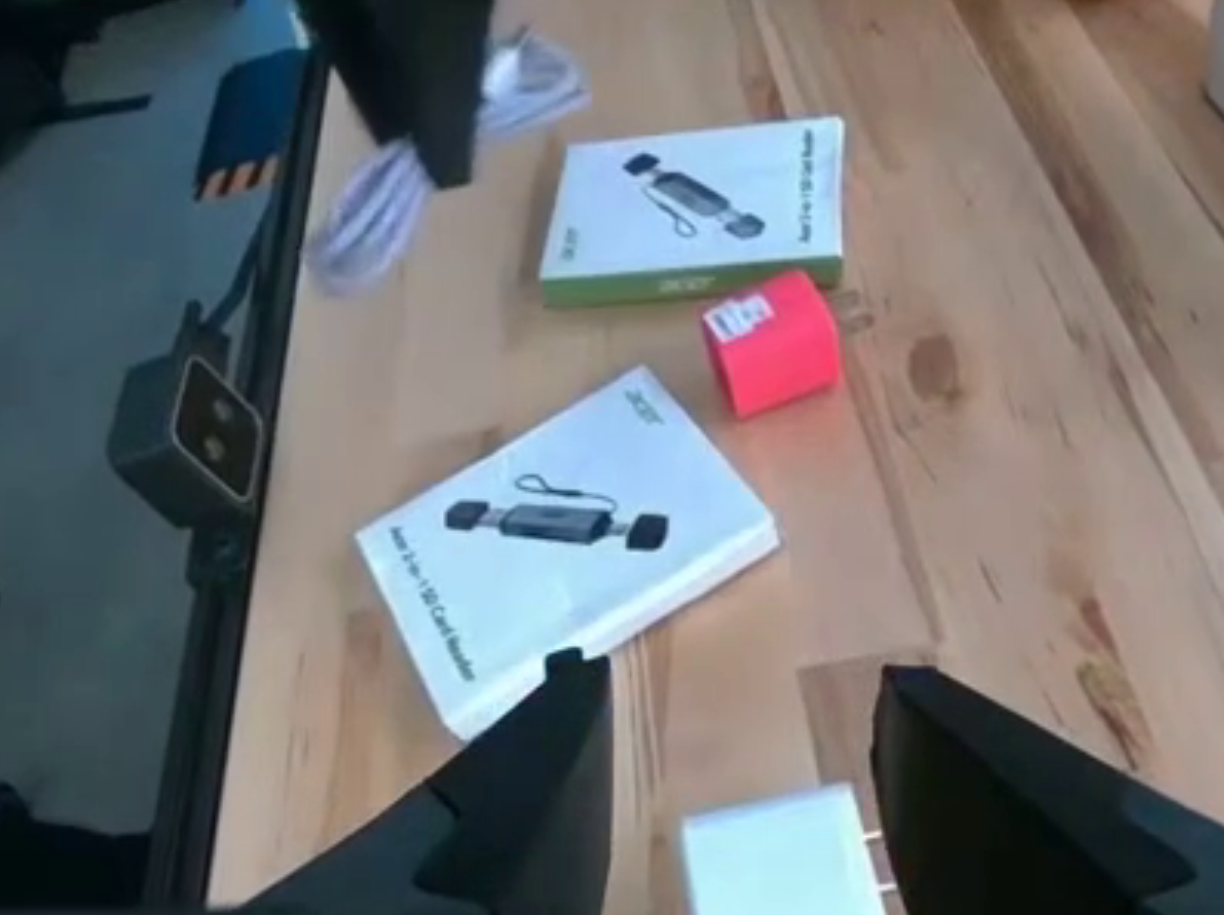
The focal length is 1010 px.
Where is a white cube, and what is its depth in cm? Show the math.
Pixel: (781, 885)
Opposite edges: (693, 905), (871, 869)
Span in the image = √((871 - 693)² + (905 - 869)²) = 182 px
Real span ≈ 4.3 cm
Depth = focal length · real span / span in the image = 1010 · 4.3 / 182 = 23.9 cm
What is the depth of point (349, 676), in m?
0.322
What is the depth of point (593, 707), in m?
0.091
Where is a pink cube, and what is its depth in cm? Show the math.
Pixel: (772, 340)
Opposite edges: (716, 364), (834, 320)
Span in the image = √((834 - 716)² + (364 - 320)²) = 126 px
Real span ≈ 4.1 cm
Depth = focal length · real span / span in the image = 1010 · 4.1 / 126 = 32.9 cm
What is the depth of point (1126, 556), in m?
0.289
